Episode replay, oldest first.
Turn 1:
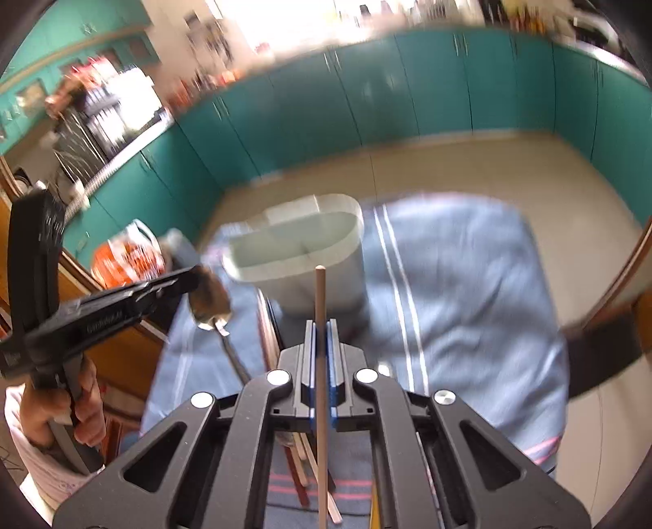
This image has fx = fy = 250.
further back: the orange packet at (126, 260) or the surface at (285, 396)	The orange packet at (126, 260)
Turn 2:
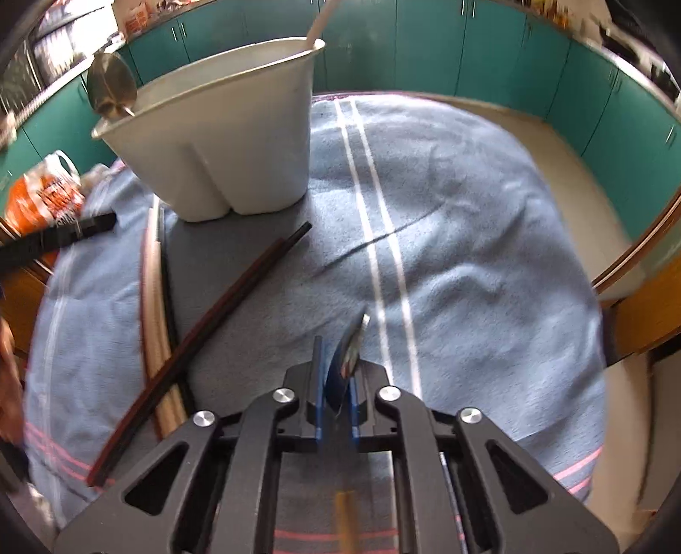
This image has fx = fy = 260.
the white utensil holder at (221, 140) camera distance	4.3 in
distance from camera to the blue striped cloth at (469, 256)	5.6 in
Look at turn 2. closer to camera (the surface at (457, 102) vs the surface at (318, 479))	The surface at (318, 479)
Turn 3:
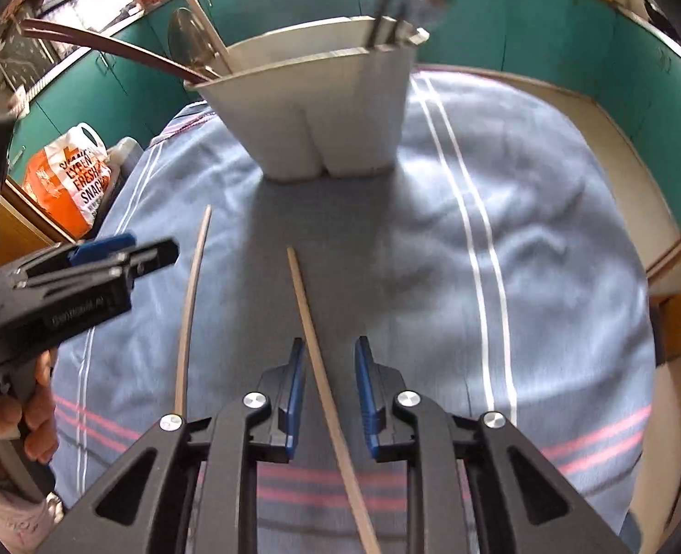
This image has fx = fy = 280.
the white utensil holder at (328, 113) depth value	5.7 in
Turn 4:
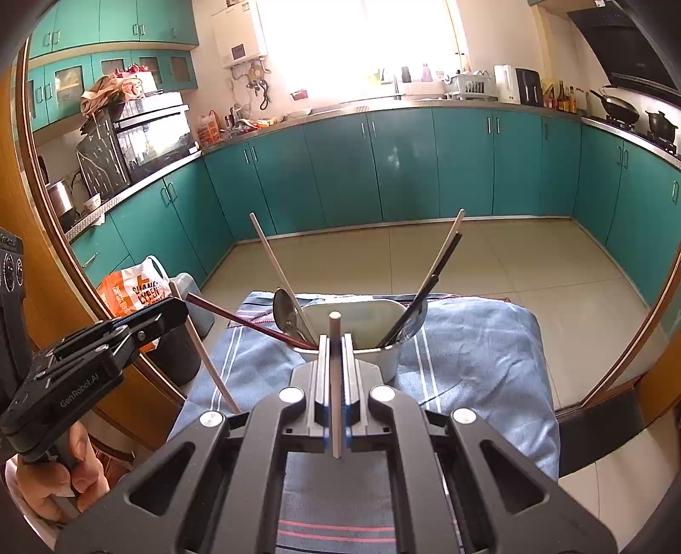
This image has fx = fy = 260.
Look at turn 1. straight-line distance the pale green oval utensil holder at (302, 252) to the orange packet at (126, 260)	31.6 in
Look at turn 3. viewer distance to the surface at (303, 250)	7.1 in
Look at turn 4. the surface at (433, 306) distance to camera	15.1 in
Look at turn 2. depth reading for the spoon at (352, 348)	4.0 in
